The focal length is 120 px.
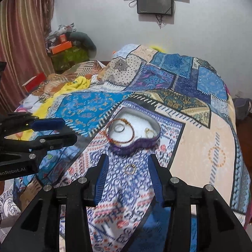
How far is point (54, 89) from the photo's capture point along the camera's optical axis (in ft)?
2.558

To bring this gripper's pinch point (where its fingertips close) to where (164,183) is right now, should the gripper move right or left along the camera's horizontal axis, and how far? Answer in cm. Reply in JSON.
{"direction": "right", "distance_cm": 2.5}

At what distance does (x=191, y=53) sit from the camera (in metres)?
1.056

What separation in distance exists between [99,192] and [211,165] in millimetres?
242

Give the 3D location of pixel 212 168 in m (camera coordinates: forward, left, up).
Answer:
(0.195, -0.187, -0.090)

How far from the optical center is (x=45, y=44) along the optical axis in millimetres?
1213

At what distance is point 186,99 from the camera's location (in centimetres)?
32.6

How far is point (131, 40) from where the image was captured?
49.24 inches

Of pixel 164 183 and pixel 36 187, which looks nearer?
pixel 164 183

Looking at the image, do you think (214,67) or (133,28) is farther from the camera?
(133,28)

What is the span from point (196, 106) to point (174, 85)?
0.931ft

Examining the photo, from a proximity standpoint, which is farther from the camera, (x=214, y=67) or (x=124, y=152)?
(x=214, y=67)

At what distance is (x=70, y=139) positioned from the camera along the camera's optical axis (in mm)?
138

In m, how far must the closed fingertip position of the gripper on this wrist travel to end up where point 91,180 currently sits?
0.060

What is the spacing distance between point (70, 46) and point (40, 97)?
3.188ft

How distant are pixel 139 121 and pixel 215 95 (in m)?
0.520

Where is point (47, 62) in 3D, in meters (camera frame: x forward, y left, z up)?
(1.374, 1.220, 0.993)

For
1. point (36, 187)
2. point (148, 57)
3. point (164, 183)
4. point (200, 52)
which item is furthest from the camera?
point (200, 52)

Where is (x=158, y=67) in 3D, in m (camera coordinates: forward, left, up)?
(0.605, -0.181, 0.331)

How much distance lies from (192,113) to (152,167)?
10.09 inches

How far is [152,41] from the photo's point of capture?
3.820ft

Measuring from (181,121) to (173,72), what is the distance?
18.31 inches

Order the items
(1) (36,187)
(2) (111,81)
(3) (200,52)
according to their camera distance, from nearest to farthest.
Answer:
1. (1) (36,187)
2. (2) (111,81)
3. (3) (200,52)

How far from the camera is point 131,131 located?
23.5 centimetres

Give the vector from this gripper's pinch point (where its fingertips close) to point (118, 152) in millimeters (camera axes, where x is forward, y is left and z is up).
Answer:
(85, 15, -8)

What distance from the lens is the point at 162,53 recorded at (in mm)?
680

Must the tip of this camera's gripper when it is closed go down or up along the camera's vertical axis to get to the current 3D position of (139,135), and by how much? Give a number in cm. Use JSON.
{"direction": "up", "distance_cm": 2.1}
